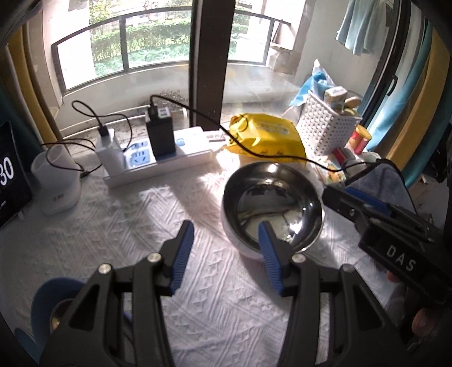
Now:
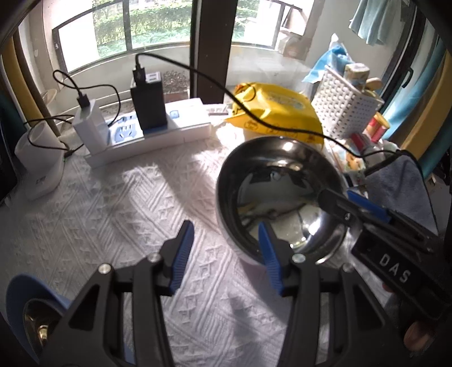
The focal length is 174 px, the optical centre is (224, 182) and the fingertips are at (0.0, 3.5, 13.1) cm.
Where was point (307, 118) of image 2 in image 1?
[291, 142]
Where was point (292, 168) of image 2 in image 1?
[276, 184]
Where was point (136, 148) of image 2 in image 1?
[150, 172]
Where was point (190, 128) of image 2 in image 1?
[195, 155]
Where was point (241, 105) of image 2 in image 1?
[235, 139]
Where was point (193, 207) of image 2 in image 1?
[201, 219]
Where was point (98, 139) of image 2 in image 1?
[117, 164]
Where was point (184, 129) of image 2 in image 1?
[190, 156]
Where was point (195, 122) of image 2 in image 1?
[198, 149]
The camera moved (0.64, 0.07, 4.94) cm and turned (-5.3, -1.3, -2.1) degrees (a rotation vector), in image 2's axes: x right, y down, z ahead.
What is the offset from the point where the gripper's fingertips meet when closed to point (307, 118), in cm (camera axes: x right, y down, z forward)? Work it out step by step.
Same point in image 1: (291, 142)
Lens distortion: too large to triangulate
Estimated depth ≈ 19.7 cm
Right of the camera ≈ 10.8 cm
Down from the camera ≈ -8.3 cm
From the fingertips = (right, down, depth) − fingertips = (10.8, -8.3, 19.7) − (0.0, 3.5, 13.1) = (10.8, -11.8, 6.6) cm
Between the fingers? no
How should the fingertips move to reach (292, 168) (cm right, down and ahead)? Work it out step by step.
Same point in image 1: (276, 184)
Lens distortion: small
Corrected for the turn = (276, 184) rotated by (5.3, 1.3, 2.1) degrees = (281, 170)
Disparity in x = 281 − 292 = -11 px
Pixels from centre = 281 − 224 = 57 px
Depth = (focal length × move right − pixels from centre × move ahead) / disparity = (174 × 0.64 − 57 × 4.94) / (-11) = (111.36 − 281.58) / (-11) = -170.22 / (-11) = 15.5 cm
Right of the camera ≈ 6.4 cm
Down from the camera ≈ -1.3 cm
From the fingertips = (right, down, depth) − fingertips = (6.4, -1.3, 15.5) − (0.0, 3.5, 13.1) = (6.4, -4.8, 2.4) cm
Between the fingers? no
